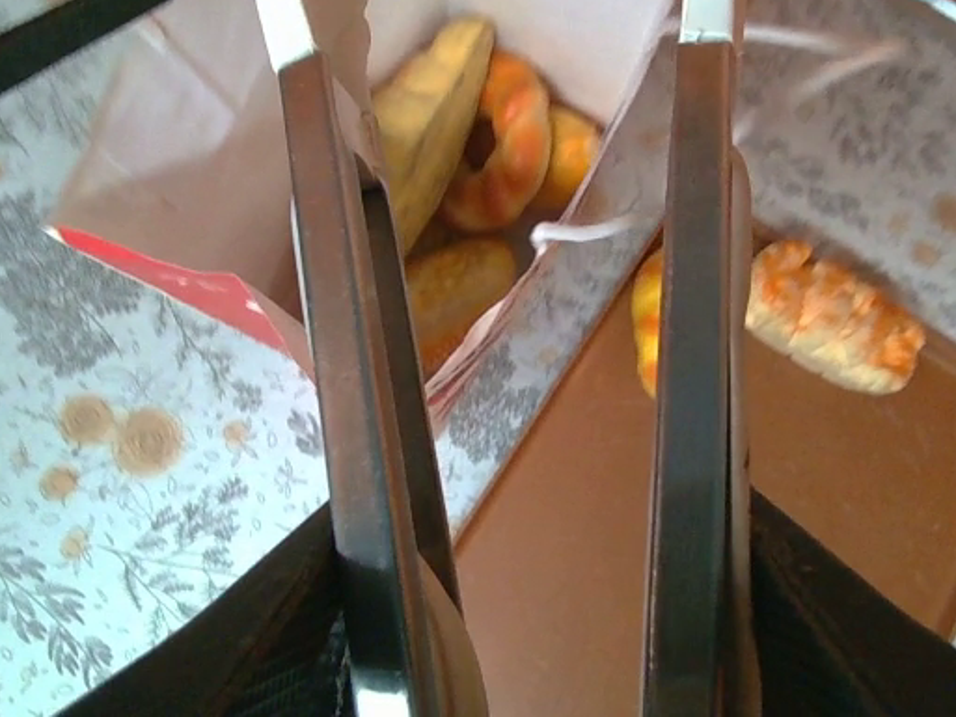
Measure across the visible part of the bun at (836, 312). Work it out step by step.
Real size ≈ 6.1 cm
Endpoints: (803, 365), (858, 279)
Apparent size = √((858 − 803)² + (365 − 279)²) = 102 px
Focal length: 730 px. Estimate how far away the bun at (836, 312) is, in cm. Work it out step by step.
Distance = focal length × real size / apparent size = 730 × 6.1 / 102 = 43.7 cm
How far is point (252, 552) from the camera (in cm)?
42.1
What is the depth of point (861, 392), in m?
0.453
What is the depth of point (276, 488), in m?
0.431
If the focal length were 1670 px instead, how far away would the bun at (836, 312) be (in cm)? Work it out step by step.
Distance = focal length × real size / apparent size = 1670 × 6.1 / 102 = 99.9 cm
